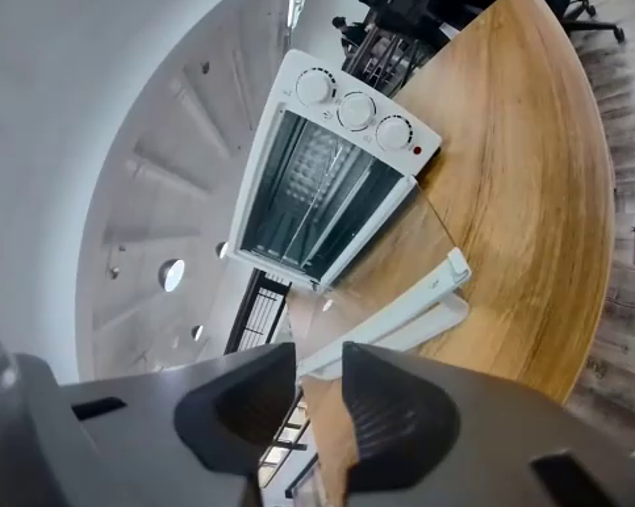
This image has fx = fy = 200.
Can you tell how far the spot at pixel <186, 159> is from the camera? Roughly is fine. -> 3.7 metres.
How distant is the spot at pixel <216, 93> from the spot at pixel <186, 159>? Roughly is fine. -> 1.6 metres.
I need to know if the spot at pixel <372, 145> is closer than 0.4 metres to the camera. -> Yes.
distance camera the spot at pixel <205, 114>
Roughly is fine. -> 3.4 metres.
need distance the spot at pixel <193, 235> to the spot at pixel <372, 145>
Roughly is fine. -> 6.5 metres.
